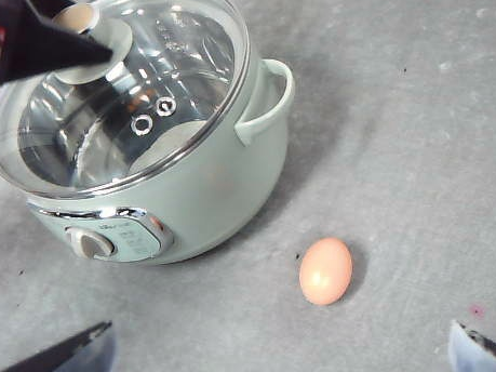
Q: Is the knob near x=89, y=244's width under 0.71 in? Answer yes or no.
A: No.
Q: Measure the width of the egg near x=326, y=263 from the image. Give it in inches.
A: 1.7
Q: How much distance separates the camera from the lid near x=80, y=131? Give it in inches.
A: 19.0
